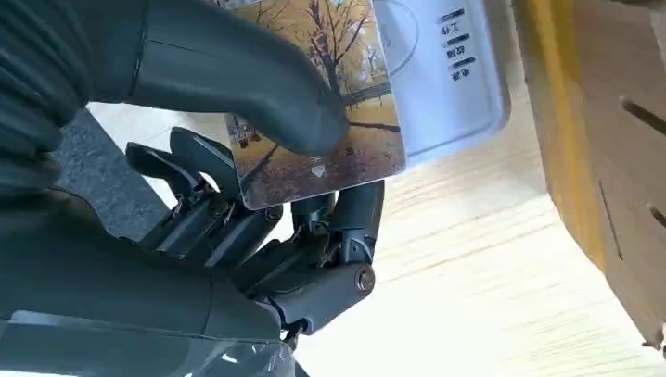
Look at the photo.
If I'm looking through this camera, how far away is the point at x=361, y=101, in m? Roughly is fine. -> Roughly 0.12 meters.
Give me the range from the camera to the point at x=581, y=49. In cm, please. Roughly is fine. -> Roughly 11 centimeters.
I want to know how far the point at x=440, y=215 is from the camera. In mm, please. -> Roughly 205 millimeters.
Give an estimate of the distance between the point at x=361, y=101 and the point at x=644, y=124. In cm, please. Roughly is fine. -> Roughly 7 centimeters.
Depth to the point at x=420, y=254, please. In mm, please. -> Roughly 216 millimeters.
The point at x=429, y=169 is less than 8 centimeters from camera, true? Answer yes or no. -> No.
